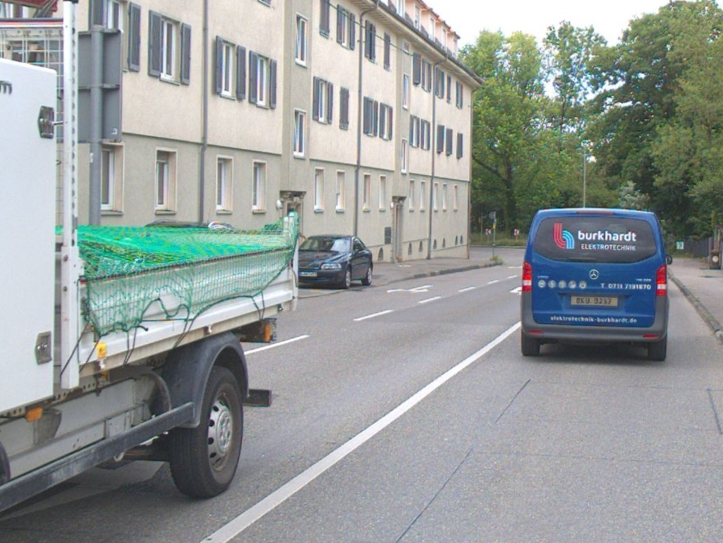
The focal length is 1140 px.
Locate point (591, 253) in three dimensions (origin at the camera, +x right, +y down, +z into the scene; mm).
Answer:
(2732, -209, 13381)

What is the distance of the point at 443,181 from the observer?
64.4 m

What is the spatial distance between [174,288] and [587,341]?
27.8ft

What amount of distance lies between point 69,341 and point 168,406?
4.86 feet

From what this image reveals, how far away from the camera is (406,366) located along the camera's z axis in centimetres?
1320

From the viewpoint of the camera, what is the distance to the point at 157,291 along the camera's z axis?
567 cm

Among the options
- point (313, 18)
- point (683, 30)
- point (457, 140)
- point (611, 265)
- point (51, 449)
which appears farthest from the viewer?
point (457, 140)

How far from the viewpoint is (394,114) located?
5126 centimetres

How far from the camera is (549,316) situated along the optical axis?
1348 centimetres

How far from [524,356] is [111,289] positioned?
9625mm

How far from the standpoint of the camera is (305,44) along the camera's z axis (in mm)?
37348

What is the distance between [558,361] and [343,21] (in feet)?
102

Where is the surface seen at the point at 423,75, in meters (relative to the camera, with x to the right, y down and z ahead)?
(3.19, -9.69, 58.74)

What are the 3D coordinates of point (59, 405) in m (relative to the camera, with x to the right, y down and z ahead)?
(-1.41, 0.60, 5.52)

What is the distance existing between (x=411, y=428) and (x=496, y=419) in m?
0.86

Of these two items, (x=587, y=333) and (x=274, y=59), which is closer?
(x=587, y=333)

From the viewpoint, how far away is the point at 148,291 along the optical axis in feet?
18.3

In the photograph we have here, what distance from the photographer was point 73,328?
490 cm

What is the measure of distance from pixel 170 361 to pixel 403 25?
4450 centimetres

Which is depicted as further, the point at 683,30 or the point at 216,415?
the point at 683,30

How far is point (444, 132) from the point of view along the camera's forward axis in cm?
6213

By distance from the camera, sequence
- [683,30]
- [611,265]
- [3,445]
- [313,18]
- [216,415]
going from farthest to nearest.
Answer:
[683,30] > [313,18] > [611,265] > [216,415] > [3,445]

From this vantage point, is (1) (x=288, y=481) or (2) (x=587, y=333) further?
(2) (x=587, y=333)
